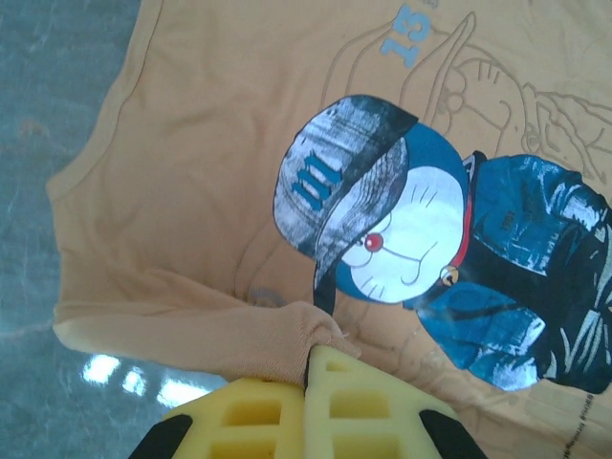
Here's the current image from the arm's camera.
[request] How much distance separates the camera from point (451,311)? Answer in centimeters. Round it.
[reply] 29 centimeters
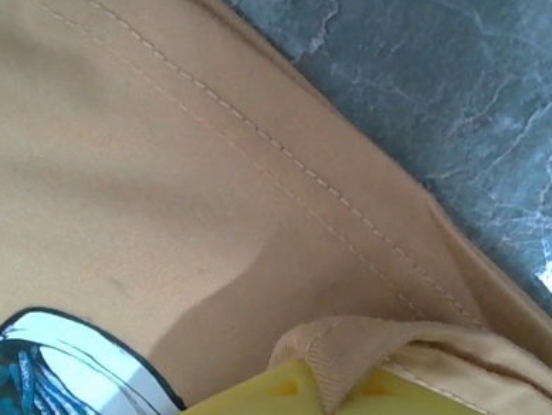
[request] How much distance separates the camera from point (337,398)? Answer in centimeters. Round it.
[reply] 8 centimeters
